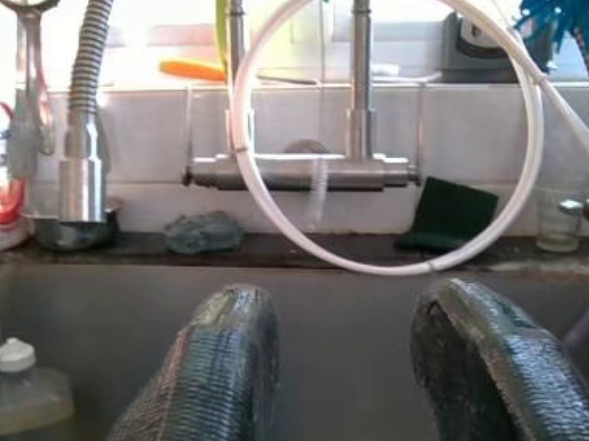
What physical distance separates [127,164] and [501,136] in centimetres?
32.4

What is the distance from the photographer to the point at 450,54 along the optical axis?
0.553 meters

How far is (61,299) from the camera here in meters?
0.534

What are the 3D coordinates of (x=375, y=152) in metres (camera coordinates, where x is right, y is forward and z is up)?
(0.065, 0.498, 0.054)

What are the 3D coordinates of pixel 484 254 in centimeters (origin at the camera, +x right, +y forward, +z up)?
(15.2, 49.4, -2.7)

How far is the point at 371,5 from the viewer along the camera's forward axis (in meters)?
0.471

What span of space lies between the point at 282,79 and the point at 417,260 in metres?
0.193

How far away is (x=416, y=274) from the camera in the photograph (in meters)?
0.477

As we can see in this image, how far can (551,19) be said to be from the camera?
0.319 meters

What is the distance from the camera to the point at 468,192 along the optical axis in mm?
522

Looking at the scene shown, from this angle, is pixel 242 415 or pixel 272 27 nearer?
pixel 242 415

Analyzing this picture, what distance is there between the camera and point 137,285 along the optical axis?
0.521 m

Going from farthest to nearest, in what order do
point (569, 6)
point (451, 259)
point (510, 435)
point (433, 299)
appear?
1. point (451, 259)
2. point (569, 6)
3. point (433, 299)
4. point (510, 435)

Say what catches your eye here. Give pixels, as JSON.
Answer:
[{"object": "small clear bottle", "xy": [17, 421]}]

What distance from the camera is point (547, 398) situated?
63mm

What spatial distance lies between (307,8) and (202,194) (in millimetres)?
177

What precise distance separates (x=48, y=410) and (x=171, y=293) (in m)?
0.140

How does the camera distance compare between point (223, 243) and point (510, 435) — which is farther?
point (223, 243)
